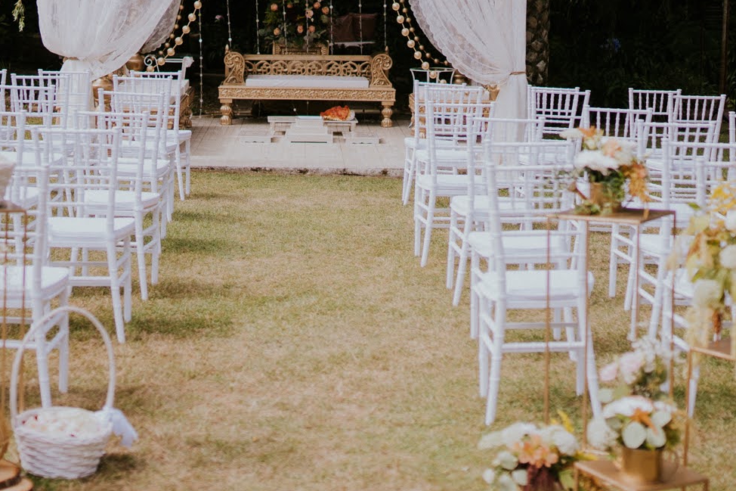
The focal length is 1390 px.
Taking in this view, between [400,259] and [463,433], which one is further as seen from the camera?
[400,259]

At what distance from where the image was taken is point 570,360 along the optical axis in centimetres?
537

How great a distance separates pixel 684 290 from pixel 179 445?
5.81ft

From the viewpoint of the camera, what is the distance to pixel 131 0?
10.0 metres

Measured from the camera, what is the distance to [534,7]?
43.2 feet

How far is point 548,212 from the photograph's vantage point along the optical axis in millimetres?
4497

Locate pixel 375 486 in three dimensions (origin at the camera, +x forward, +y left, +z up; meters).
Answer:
(3.98, -0.02, -0.68)

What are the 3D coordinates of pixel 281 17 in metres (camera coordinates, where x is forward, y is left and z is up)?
(14.69, 0.92, 2.44)

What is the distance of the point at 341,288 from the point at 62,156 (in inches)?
57.2

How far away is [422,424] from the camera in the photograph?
179 inches

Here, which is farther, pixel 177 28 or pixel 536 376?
pixel 177 28

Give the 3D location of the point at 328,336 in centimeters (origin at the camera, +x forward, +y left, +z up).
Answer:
(562, 16, -37)

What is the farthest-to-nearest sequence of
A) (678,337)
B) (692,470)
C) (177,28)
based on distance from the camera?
(177,28) > (678,337) > (692,470)

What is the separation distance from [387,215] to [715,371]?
3.58 metres

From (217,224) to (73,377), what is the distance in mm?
3304

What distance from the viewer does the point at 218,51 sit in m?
17.0

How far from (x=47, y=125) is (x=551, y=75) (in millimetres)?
10252

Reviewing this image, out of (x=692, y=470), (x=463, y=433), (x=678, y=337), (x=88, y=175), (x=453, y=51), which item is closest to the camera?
(x=692, y=470)

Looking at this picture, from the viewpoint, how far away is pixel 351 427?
14.7 feet

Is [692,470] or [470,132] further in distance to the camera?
[470,132]

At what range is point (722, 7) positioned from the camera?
16282 mm

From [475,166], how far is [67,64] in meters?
4.81

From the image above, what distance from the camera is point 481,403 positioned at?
4800 mm
